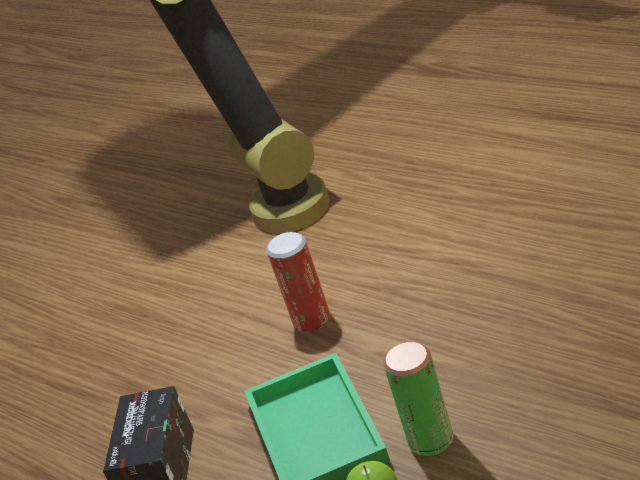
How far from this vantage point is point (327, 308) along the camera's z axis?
5.204 ft

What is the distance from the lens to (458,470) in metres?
1.321

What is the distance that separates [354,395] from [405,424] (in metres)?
0.116

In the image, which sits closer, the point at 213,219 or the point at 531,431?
the point at 531,431

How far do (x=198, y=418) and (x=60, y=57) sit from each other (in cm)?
129.9

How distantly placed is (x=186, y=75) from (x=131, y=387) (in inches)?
35.56

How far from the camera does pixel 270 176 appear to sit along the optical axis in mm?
1729

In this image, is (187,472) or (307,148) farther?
(307,148)

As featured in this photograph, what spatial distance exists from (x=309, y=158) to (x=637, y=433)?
2.196 ft

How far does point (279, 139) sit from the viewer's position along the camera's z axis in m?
1.711

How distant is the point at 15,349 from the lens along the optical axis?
5.689 feet

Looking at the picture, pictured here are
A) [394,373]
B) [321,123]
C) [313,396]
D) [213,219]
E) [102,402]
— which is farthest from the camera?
[321,123]

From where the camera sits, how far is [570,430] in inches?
52.15

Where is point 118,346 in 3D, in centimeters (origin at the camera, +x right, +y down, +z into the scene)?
(-28.4, 15.0, 167.4)

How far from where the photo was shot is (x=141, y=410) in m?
1.425

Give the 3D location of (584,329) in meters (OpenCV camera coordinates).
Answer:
(0.323, 0.109, 1.450)

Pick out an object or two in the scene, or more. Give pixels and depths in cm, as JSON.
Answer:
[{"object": "tray", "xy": [315, 423], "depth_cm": 143.8}, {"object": "can", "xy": [418, 398], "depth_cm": 129.2}]

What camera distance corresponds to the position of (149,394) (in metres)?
1.446
